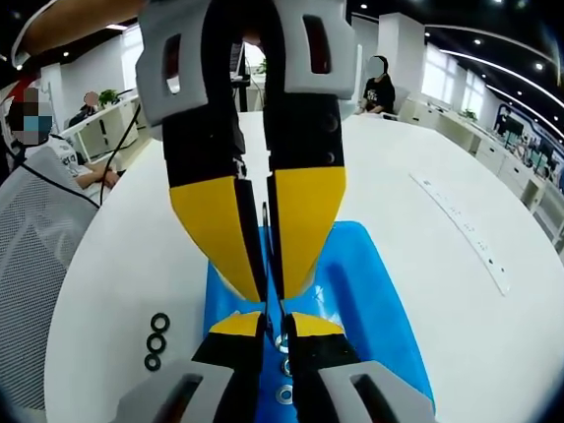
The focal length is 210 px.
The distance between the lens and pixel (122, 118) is 89.1 in.
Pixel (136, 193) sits 11.1 in from the camera.
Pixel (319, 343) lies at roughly 2.8 in from the camera.
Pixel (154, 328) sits 5.2 in from the camera.
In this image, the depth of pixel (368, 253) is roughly 5.7 in.
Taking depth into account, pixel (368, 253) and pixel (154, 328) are 7.4 in apart.
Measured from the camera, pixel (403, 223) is 9.6 in away.
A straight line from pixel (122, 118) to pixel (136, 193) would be 129.5 in long.
